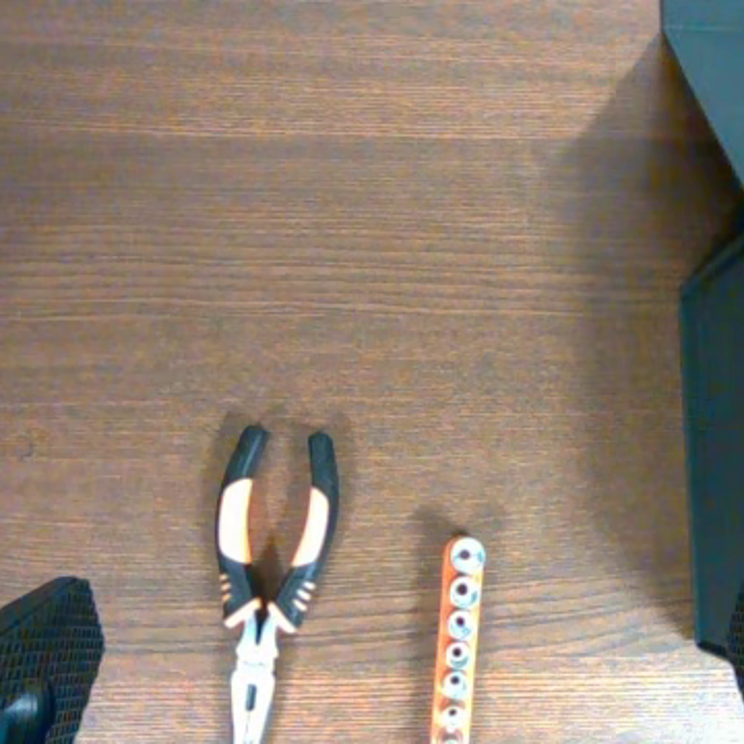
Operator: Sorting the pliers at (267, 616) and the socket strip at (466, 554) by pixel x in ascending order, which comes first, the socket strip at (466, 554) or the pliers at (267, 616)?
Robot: The pliers.
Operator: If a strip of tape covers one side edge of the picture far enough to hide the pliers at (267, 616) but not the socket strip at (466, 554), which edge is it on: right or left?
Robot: Left.
